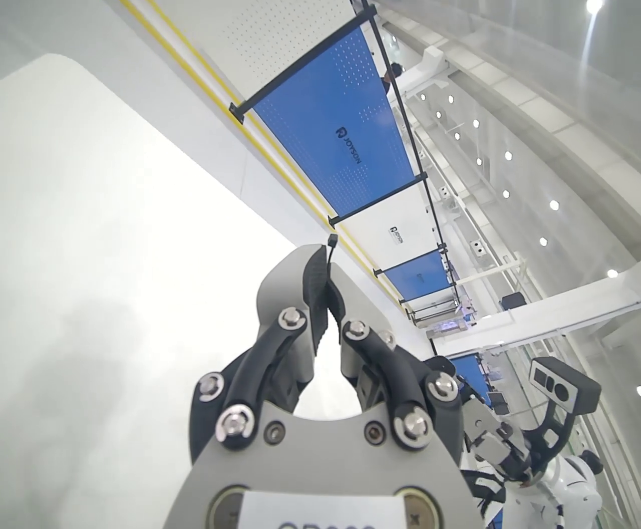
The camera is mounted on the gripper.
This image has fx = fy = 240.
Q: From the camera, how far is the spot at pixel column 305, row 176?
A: 234.1 cm, roughly.
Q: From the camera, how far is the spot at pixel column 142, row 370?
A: 20.3 cm, roughly.
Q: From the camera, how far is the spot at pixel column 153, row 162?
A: 29.4 cm, roughly.
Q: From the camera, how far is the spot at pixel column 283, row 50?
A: 138.7 cm, roughly.
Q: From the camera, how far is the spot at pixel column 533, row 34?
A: 318.0 cm, roughly.
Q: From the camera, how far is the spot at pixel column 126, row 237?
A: 23.3 cm, roughly.
